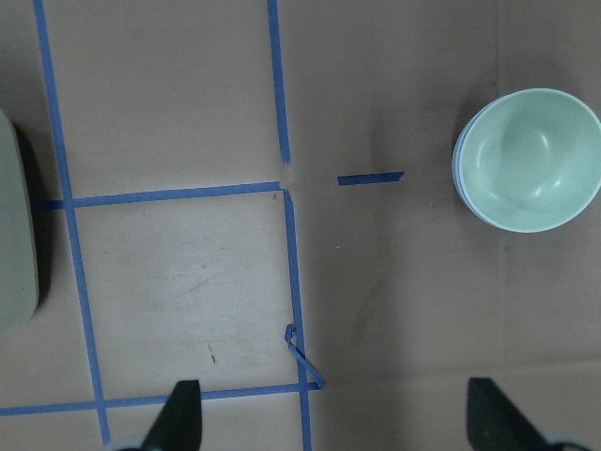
Aligning the TCP with the green bowl at 527,159 requires a shift to the right.
The axial distance from the jaws to the green bowl at 527,159 is 321 mm.
